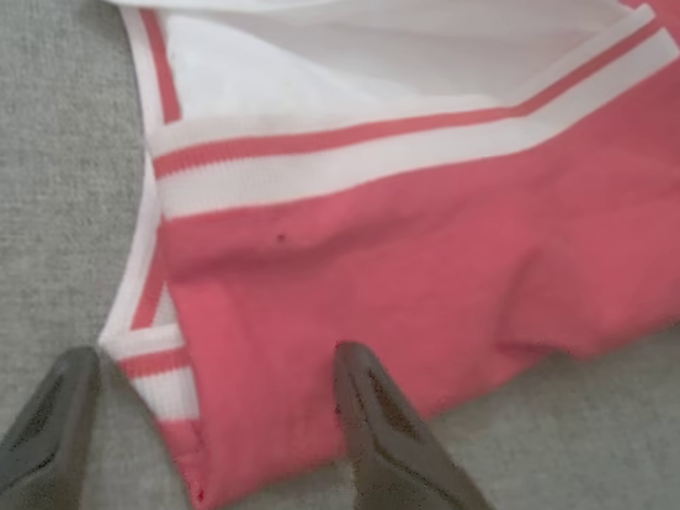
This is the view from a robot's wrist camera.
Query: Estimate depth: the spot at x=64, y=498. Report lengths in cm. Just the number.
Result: 7.3
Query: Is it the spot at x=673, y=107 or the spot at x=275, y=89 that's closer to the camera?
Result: spot at x=275, y=89
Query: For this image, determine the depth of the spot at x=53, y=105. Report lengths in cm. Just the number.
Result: 11.5
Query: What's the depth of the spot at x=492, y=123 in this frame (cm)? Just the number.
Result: 15.8
